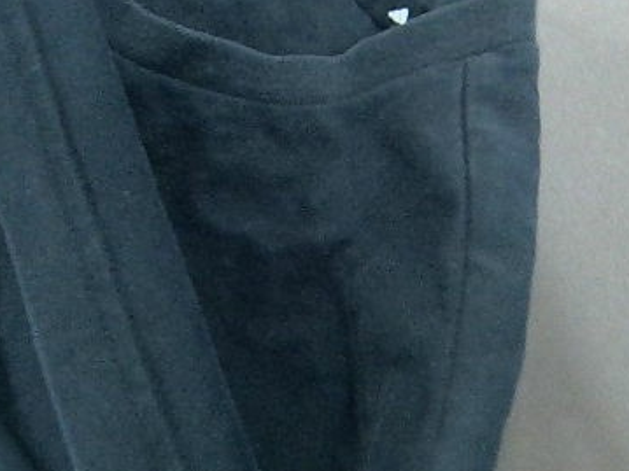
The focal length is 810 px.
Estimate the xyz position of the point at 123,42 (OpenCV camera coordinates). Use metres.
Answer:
(-0.052, -0.053, 0.221)

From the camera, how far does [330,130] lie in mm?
217

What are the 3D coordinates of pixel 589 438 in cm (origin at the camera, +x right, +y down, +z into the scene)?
(7.0, 5.2, 21.1)

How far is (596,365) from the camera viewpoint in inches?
8.40

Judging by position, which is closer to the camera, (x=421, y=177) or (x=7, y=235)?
(x=7, y=235)

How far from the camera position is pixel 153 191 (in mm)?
184

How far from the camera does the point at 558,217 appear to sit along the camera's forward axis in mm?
219

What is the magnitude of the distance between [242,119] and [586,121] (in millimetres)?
91

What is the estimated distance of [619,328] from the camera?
214 mm

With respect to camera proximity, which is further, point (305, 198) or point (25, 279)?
point (305, 198)

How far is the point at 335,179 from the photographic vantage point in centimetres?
21.6

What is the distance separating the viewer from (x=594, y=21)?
0.743ft

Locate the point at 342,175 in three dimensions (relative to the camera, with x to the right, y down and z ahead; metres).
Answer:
(0.007, -0.016, 0.215)

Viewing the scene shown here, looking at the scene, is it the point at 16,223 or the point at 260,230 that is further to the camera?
the point at 260,230

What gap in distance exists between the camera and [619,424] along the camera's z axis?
0.21 meters

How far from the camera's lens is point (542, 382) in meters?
0.21

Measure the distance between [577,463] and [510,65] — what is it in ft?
0.34

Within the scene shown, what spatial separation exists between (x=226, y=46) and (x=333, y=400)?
0.325ft

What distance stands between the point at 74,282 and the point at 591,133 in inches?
5.49

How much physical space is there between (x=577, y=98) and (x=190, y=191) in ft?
0.35
